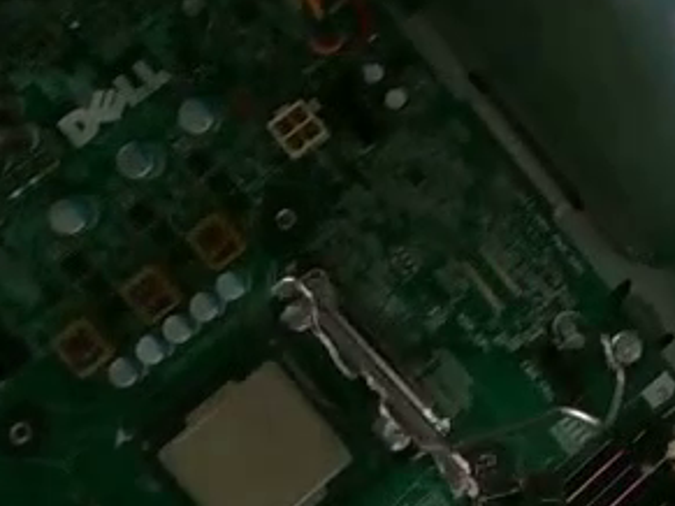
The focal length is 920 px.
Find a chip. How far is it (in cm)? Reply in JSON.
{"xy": [253, 456], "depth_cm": 20.7}
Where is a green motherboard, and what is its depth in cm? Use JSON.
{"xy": [28, 342], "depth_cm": 20.7}
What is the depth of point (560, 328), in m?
0.22
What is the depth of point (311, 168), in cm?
21.9
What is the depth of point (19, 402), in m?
0.21
